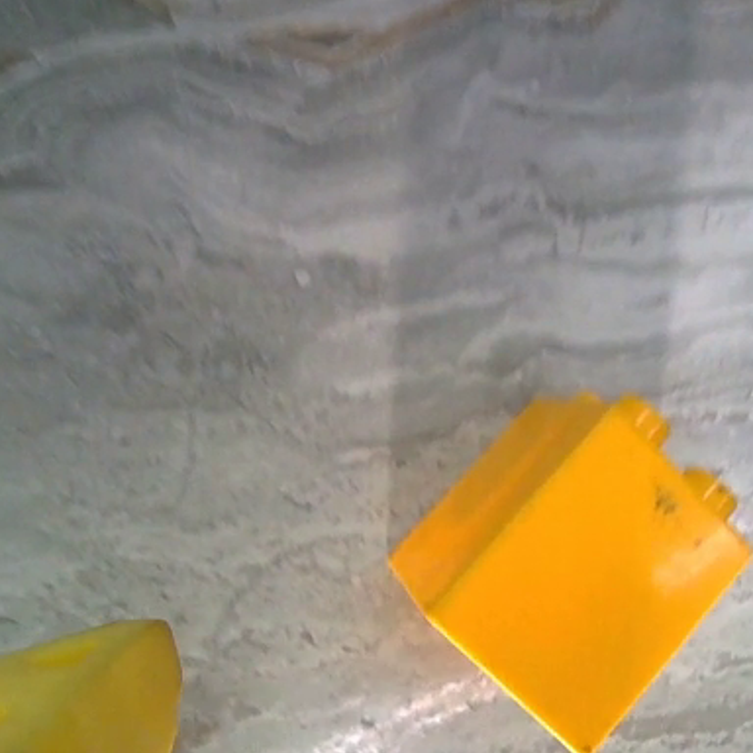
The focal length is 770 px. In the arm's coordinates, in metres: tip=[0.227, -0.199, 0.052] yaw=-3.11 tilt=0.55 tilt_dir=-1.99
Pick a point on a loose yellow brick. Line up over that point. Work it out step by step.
Loose yellow brick: at (575, 565)
Where the gripper would land: (453, 642)
Gap right in the picture ~ 0.017 m
Gap up in the picture ~ 0.009 m
Picture right, in the arm's axes = (cos(yaw), sin(yaw)) = (cos(-3.11), sin(-3.11)) = (-1.000, -0.032)
Picture up, in the arm's axes = (-sin(yaw), cos(yaw)) = (0.032, -1.000)
Move = gap right * picture right + gap up * picture up = 0.017 * (-1.000, -0.032) + 0.009 * (0.032, -1.000) = (-0.017, -0.010) m
New position = tip + move = (0.227, -0.199) + (-0.017, -0.010) = (0.210, -0.209) m
Length of the move = sqrt((-0.017)**2 + (-0.010)**2) = 0.01972 m
Lined up already (within 0.02 m)? 0.01972 < 0.02, so yes
